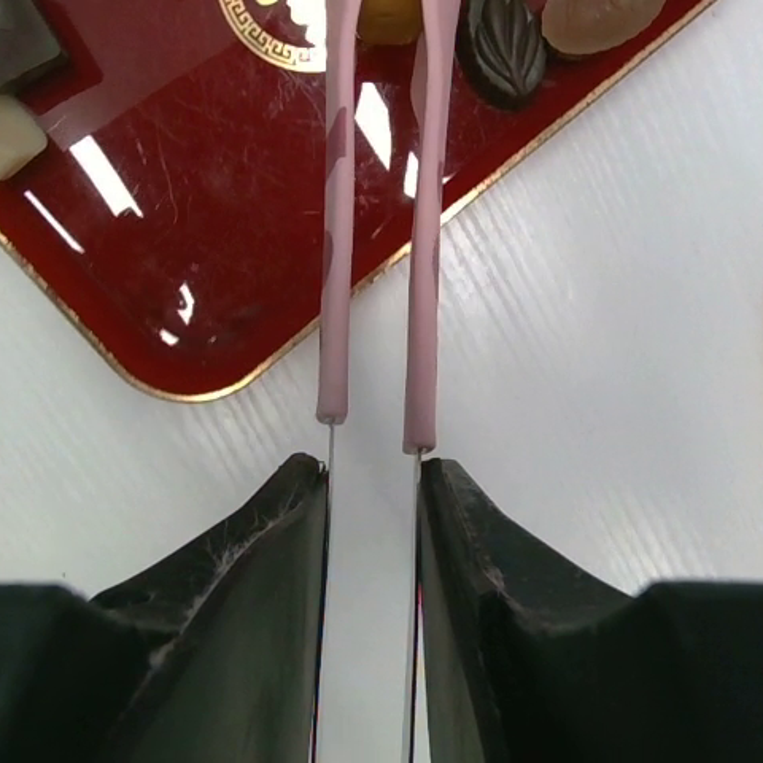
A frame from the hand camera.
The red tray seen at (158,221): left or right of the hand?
Left.
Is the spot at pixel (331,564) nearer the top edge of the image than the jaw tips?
No.
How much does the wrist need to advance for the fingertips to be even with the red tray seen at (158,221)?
3.7 inches.
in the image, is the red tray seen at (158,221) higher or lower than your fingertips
Higher.
